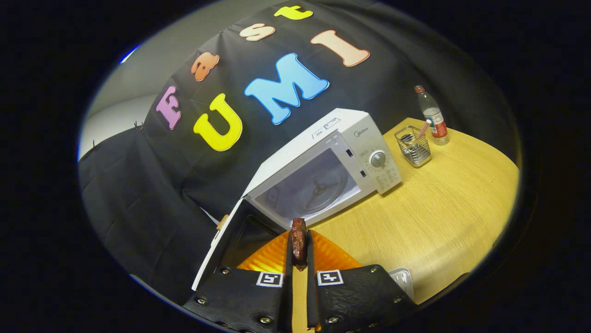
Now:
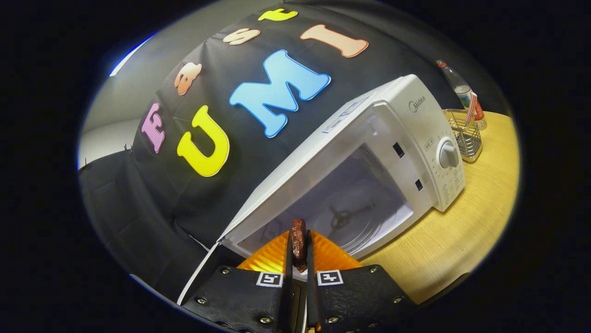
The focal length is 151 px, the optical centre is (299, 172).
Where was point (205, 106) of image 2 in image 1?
[222, 94]
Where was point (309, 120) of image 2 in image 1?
[307, 115]
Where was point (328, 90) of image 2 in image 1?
[325, 93]
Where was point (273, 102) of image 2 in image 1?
[281, 98]
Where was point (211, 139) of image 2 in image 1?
[226, 121]
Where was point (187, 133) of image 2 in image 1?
[204, 115]
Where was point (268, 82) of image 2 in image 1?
[278, 81]
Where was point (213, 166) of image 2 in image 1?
[226, 142]
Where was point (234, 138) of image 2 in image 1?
[246, 121]
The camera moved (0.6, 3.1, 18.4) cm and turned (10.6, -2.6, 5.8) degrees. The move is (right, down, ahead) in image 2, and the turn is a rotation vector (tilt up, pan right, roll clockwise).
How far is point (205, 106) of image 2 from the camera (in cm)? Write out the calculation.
Match in image 1: (222, 94)
Lens distortion: too large to triangulate
Estimated depth ~ 51.7 cm
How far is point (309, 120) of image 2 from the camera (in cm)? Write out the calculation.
Match in image 1: (307, 115)
Lens distortion: too large to triangulate
Estimated depth ~ 50.1 cm
